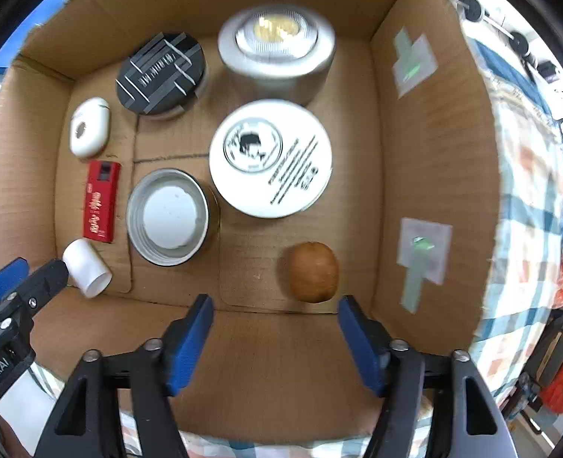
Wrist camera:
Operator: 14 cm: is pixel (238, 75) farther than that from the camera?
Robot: No.
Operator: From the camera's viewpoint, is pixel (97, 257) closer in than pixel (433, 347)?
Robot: No.
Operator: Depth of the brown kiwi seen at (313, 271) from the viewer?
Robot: Around 13.6 cm.
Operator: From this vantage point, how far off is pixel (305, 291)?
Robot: Around 13.9 cm.
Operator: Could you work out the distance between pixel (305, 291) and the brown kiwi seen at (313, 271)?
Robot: Around 1.4 cm.
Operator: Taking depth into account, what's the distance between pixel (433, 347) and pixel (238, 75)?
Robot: Around 17.8 cm.
